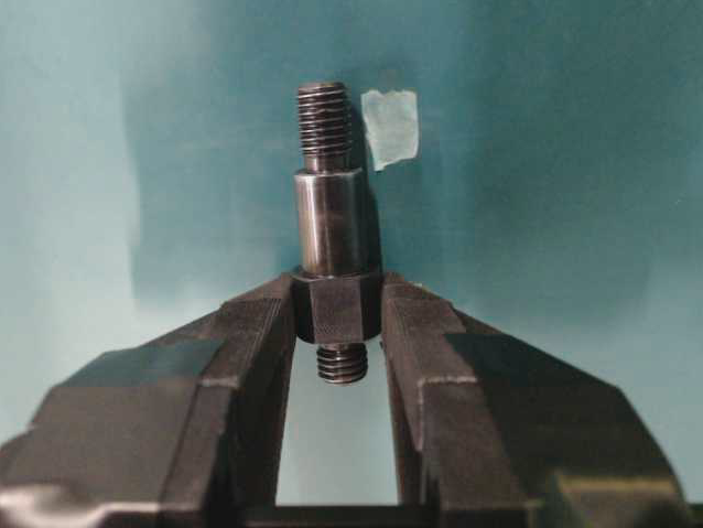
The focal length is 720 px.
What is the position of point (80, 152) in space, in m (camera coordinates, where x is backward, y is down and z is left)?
(-0.158, -0.025, 0.060)

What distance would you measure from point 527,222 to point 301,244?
5.1 centimetres

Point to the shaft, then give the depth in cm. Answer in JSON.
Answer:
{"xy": [330, 218], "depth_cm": 16.1}

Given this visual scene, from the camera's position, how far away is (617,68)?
14.9 cm

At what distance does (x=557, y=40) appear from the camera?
0.485ft

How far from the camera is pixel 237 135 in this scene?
0.155m

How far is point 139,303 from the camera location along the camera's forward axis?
0.168 metres

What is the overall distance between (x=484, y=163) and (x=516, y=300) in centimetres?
3.3

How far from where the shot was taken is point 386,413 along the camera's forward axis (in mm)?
175

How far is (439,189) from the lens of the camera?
0.158 m

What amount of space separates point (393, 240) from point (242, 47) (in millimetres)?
53

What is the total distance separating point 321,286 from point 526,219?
0.048m

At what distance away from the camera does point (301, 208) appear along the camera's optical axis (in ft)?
0.534

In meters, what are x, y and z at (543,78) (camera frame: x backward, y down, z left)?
(-0.150, -0.039, -0.040)

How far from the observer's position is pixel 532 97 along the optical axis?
0.151 meters
